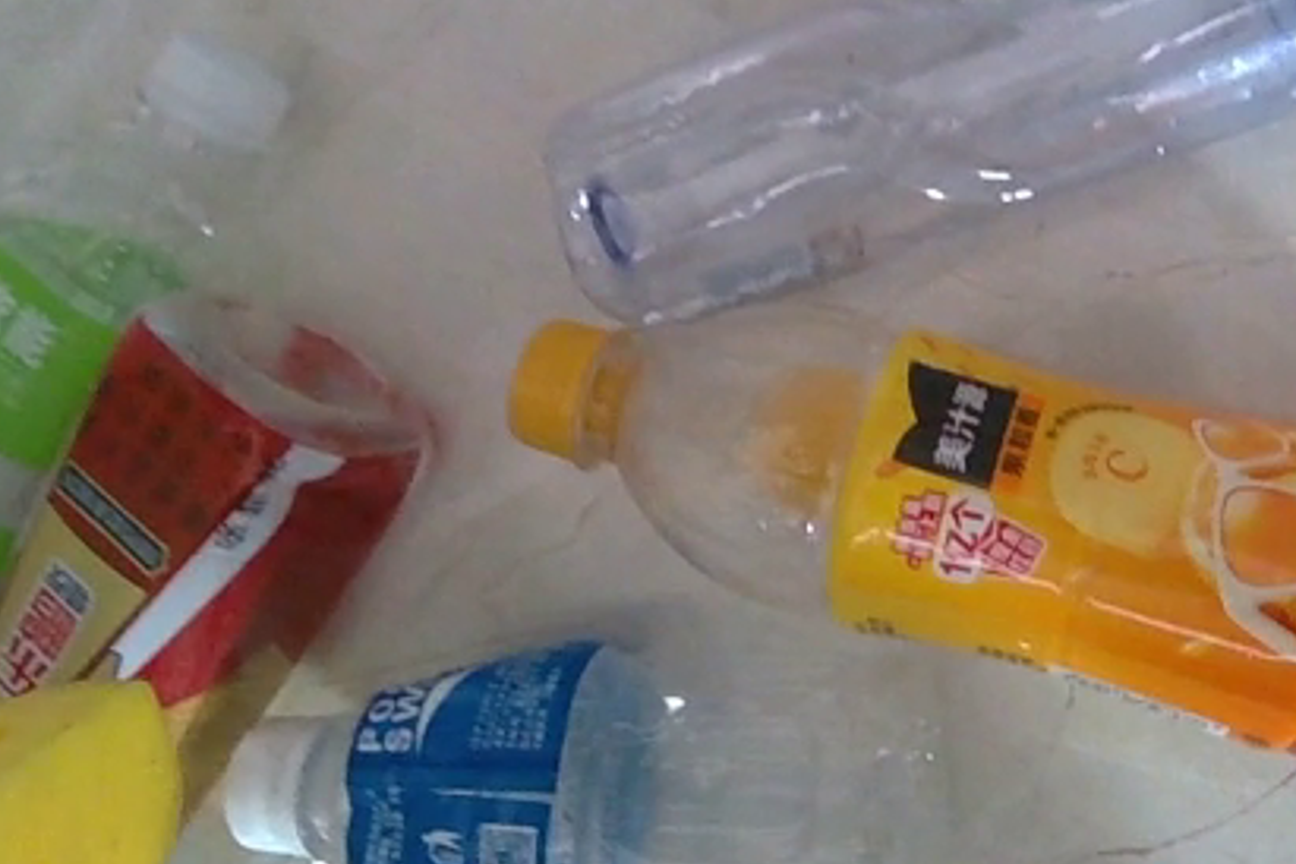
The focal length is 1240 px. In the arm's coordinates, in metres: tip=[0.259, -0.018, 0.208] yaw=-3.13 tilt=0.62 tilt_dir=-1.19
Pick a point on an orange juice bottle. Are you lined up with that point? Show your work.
Orange juice bottle: at (1098, 521)
Spot straight below the gripper: (974, 545)
Gap right in the image ≈ 0.022 m
Gap up in the image ≈ 0.005 m
Image right, in the arm's axes = (cos(yaw), sin(yaw)) = (cos(-3.13), sin(-3.13)) = (-1.000, -0.012)
Image up, in the arm's axes = (-sin(yaw), cos(yaw)) = (0.012, -1.000)
Move = gap right × image right + gap up × image up = 0.022 × (-1.000, -0.012) + 0.005 × (0.012, -1.000) = (-0.022, -0.005) m
Target = tip + move = (0.259, -0.018) + (-0.022, -0.005) = (0.237, -0.023) m
Length of the move = √((-0.022)² + (-0.005)²) = 0.023 m
Lined up (within 0.02 m)? 0.023 ≥ 0.02, so no
